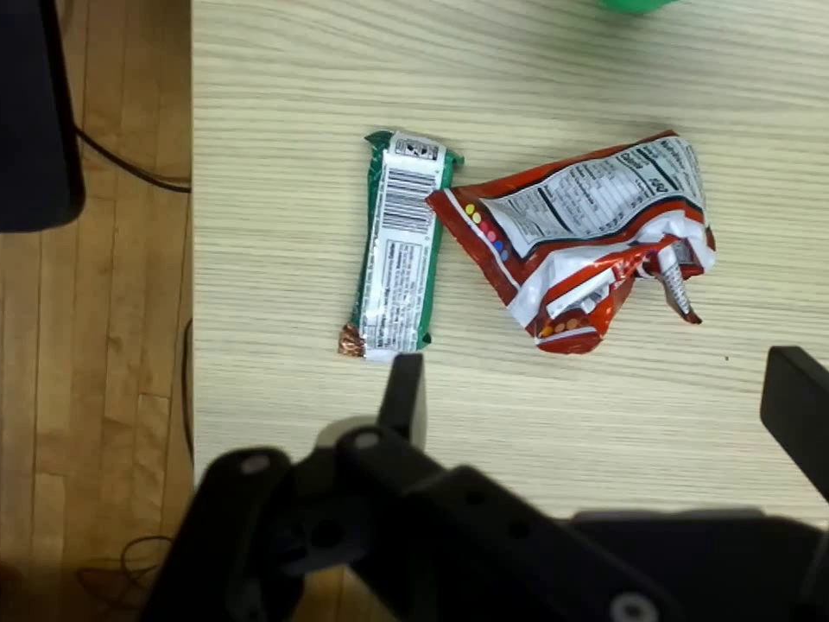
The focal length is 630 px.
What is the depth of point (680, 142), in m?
0.331
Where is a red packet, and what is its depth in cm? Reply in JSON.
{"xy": [583, 225], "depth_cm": 31.0}
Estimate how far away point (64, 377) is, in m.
1.122
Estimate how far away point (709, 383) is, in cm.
39.1
